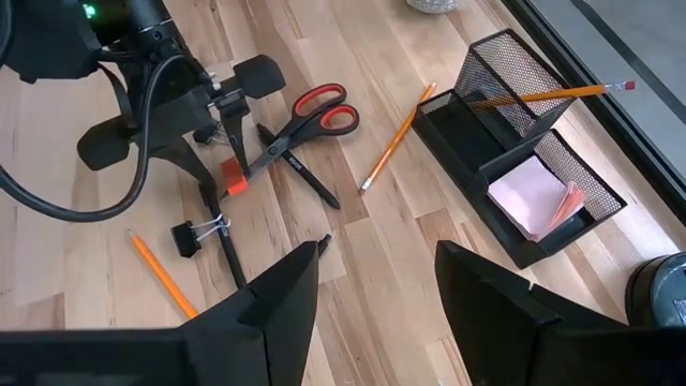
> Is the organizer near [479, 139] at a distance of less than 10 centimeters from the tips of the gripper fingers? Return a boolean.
false
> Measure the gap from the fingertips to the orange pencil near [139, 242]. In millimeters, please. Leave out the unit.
325
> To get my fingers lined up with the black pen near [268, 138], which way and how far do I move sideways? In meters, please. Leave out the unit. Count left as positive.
+0.104
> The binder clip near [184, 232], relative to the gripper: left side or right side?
left
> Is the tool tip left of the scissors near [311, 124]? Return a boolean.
false
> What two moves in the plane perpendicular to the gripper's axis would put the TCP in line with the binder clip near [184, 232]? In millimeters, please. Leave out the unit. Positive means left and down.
(+174, +100)
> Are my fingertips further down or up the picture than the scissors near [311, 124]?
down
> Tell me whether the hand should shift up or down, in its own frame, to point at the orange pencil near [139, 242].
down
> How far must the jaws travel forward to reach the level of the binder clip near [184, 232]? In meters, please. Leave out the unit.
0.213
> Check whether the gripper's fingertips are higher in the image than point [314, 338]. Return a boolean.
true
